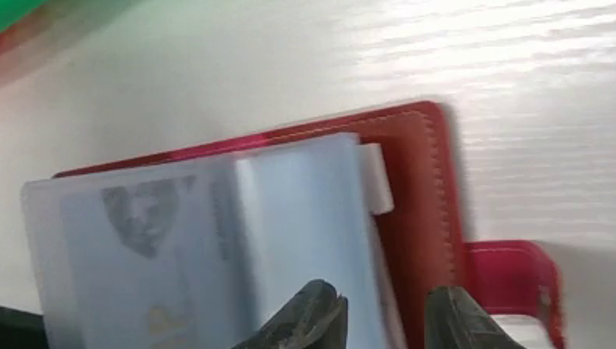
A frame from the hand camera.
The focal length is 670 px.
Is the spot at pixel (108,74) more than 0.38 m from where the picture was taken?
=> no
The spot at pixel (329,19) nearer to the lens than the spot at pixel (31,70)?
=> yes
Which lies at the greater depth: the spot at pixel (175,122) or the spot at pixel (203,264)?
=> I think the spot at pixel (175,122).
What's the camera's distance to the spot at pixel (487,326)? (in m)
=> Close to 0.109 m.
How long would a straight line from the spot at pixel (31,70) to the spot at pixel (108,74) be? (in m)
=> Straight line: 0.039 m.
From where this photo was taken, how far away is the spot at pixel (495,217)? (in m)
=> About 0.183 m from the camera.
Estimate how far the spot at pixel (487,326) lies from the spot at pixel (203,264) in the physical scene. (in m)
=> About 0.110 m, straight-line.
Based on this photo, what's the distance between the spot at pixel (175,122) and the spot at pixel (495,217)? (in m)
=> It comes to 0.116 m.
